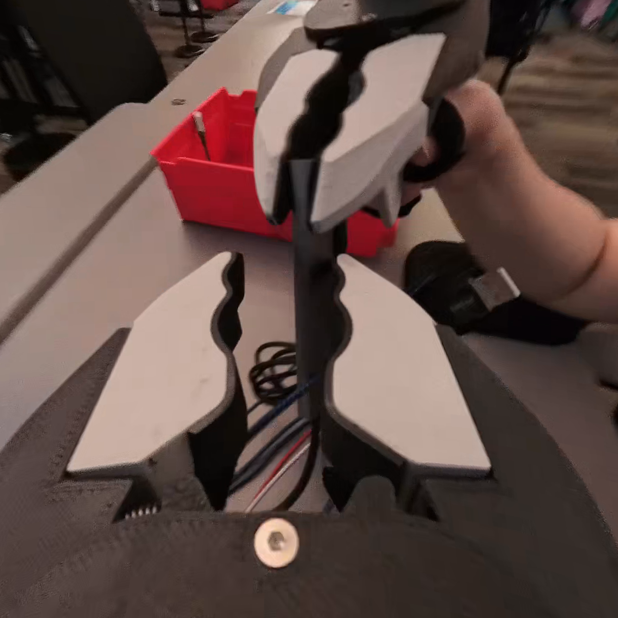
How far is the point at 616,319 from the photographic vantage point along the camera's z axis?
1.152 ft

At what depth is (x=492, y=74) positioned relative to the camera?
2669 mm

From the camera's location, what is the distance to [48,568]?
0.05 metres

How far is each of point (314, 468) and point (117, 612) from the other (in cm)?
28.1

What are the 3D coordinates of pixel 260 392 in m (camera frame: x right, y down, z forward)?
(-0.048, 0.074, 0.346)

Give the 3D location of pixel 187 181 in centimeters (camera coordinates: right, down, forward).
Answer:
(-14.9, -15.5, 42.8)

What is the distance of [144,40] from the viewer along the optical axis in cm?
98.9

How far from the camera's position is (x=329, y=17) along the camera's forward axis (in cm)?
16.2

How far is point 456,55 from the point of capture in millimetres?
129

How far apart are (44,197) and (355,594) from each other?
0.64 meters

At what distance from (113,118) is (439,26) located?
0.73m

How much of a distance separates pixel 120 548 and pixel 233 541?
0.01 meters

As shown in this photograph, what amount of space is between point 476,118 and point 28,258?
1.625ft

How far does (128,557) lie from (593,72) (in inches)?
157.56

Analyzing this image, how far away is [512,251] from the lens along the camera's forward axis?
318 millimetres

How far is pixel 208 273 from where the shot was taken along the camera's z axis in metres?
0.11

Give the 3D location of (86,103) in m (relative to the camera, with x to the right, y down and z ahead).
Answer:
(-0.496, -0.457, 0.760)

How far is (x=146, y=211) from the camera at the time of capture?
0.50m
